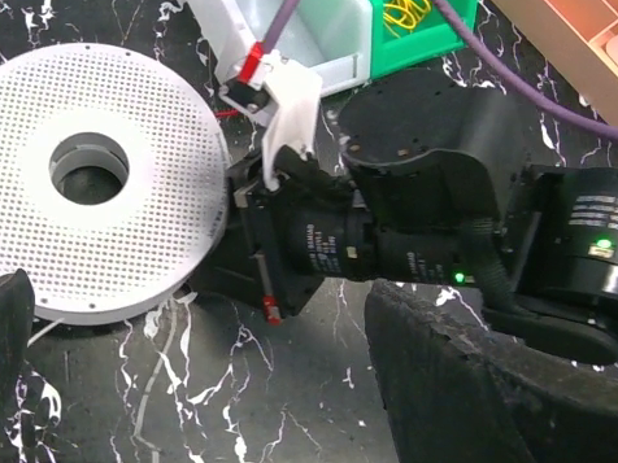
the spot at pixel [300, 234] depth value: 32.9 centimeters
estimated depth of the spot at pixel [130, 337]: 40.6 centimeters
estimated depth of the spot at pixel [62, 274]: 33.7 centimeters
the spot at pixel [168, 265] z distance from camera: 36.3 centimeters
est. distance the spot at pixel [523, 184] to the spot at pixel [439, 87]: 6.7 centimeters
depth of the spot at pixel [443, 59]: 58.7 centimeters
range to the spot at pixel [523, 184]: 28.2 centimeters
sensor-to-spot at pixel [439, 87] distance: 24.9 centimeters
